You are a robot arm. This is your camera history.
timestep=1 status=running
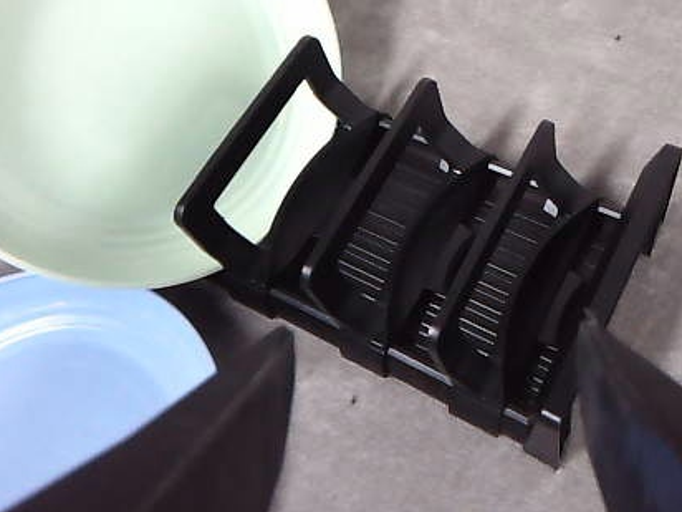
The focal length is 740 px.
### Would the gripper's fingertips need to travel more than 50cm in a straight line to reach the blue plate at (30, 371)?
No

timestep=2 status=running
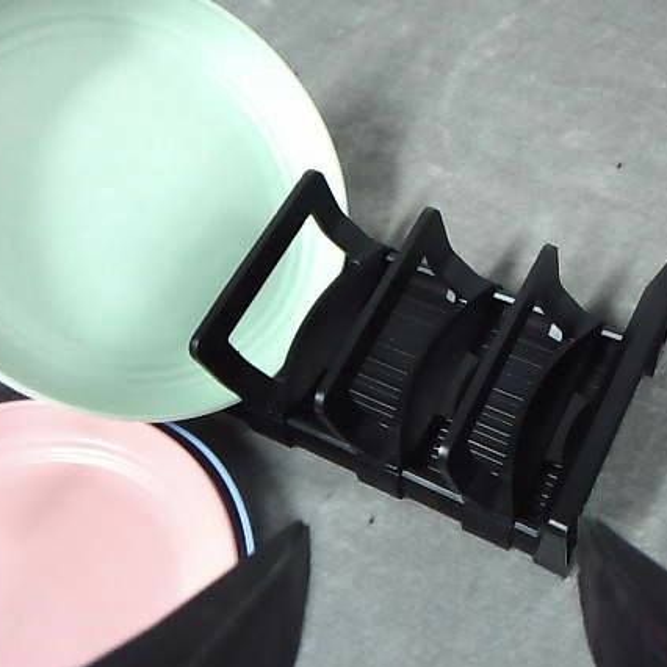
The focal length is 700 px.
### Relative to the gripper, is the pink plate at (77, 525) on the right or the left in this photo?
left

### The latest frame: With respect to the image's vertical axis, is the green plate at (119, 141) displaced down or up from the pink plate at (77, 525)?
up

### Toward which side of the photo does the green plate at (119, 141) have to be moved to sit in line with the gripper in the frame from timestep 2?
right

